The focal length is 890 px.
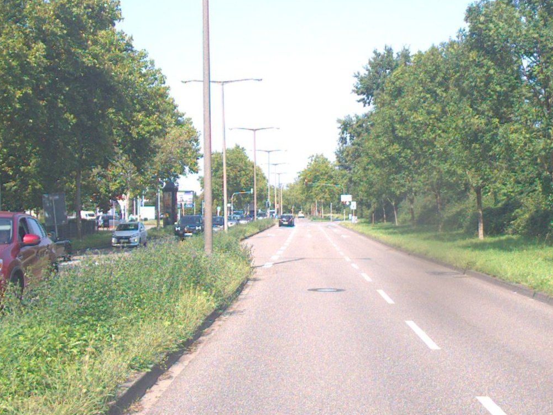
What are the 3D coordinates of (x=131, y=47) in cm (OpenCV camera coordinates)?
(-934, -990, 5872)

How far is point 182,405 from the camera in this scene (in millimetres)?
7358

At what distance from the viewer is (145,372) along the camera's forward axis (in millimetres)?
8095

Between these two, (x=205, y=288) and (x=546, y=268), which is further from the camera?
(x=546, y=268)

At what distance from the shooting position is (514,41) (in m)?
29.1

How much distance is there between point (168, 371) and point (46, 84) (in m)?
32.8

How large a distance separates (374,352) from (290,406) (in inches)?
122

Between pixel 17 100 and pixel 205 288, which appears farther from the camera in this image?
pixel 17 100

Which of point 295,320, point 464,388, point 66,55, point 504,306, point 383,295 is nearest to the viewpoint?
point 464,388

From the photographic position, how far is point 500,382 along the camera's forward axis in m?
8.53

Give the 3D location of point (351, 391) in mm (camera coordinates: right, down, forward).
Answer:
(675, 1575, 7992)

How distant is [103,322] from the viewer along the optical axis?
30.3 ft

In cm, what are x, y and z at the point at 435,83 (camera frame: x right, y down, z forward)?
(821, -608, 4577)

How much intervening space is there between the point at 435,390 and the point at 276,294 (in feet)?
34.0

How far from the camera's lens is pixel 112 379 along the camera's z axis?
6.76m

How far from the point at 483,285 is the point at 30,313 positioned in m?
13.5

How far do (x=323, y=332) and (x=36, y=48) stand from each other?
91.5ft

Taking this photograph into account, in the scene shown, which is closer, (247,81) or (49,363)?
(49,363)

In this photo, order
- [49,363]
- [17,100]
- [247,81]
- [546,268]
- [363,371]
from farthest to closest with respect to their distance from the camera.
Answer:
[247,81]
[17,100]
[546,268]
[363,371]
[49,363]

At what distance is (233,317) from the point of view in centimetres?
1398

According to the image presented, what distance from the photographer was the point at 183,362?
959cm

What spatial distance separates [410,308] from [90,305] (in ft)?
24.7

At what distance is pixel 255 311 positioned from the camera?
15.0 m
